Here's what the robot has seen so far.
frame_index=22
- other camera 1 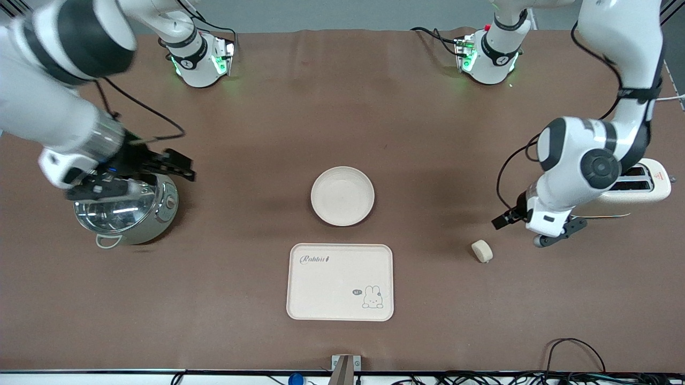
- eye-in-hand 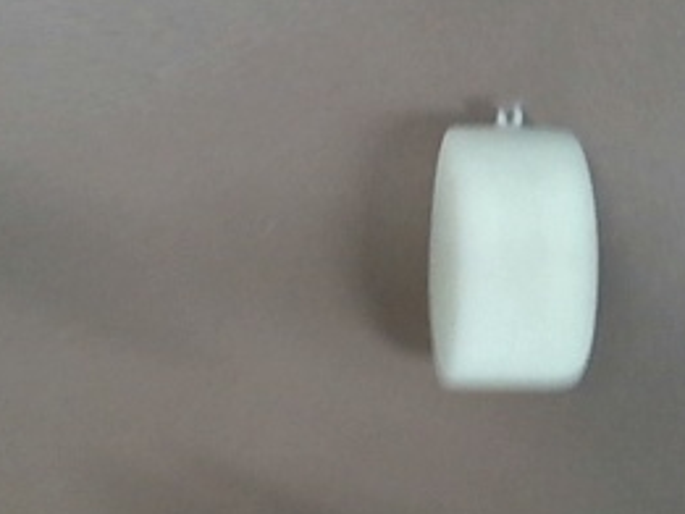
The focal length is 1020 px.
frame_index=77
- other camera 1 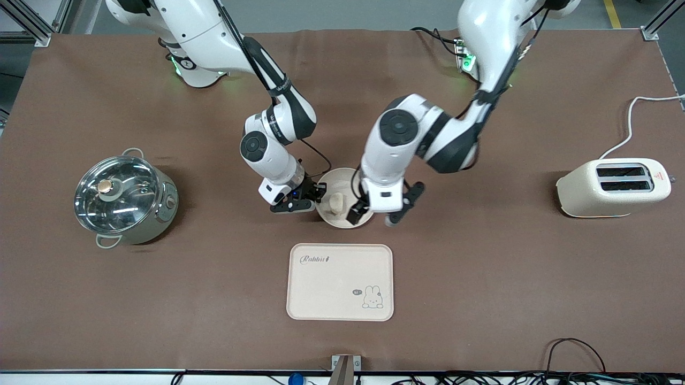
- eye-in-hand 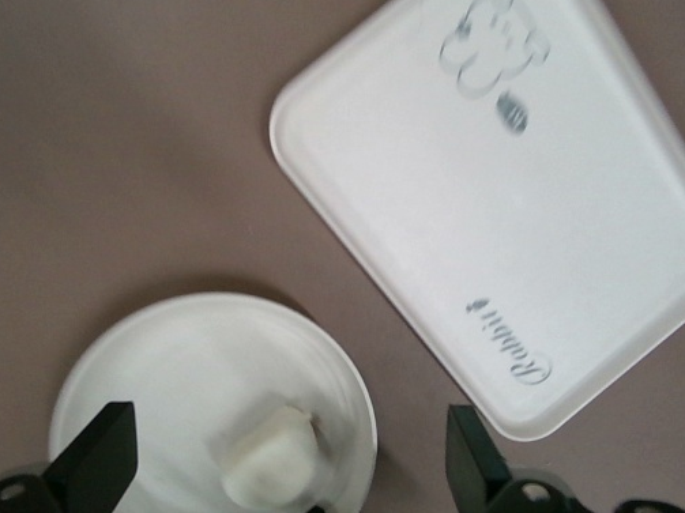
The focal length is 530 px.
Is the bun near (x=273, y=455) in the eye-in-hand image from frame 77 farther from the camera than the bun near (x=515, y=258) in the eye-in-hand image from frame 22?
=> Yep
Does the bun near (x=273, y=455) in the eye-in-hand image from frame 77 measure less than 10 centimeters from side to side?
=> Yep
